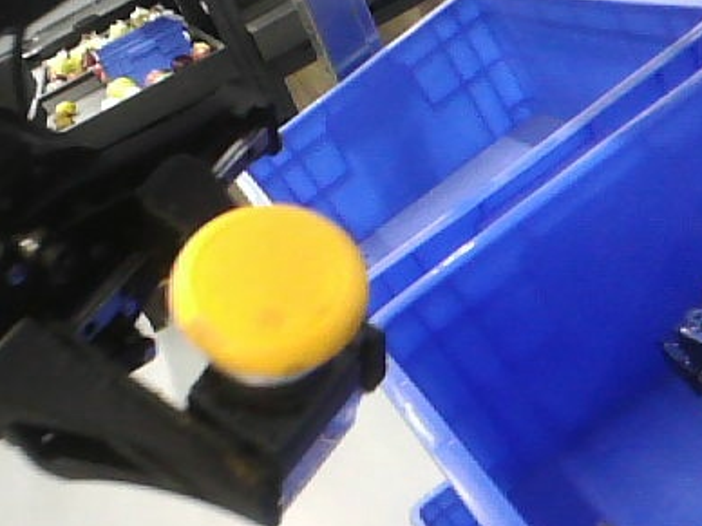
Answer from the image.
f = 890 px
Input: Could you tell me the width of the yellow button at x=270, y=281? Roughly is fine.
Output: around 4 cm
Input: Ranking the blue crate at x=523, y=73 and the yellow button at x=270, y=281 by distance from the camera, which comes out farther?
Output: the blue crate
Input: Please give distance of the blue crate at x=523, y=73 from the yellow button at x=270, y=281. Roughly is fine.
Output: around 85 cm
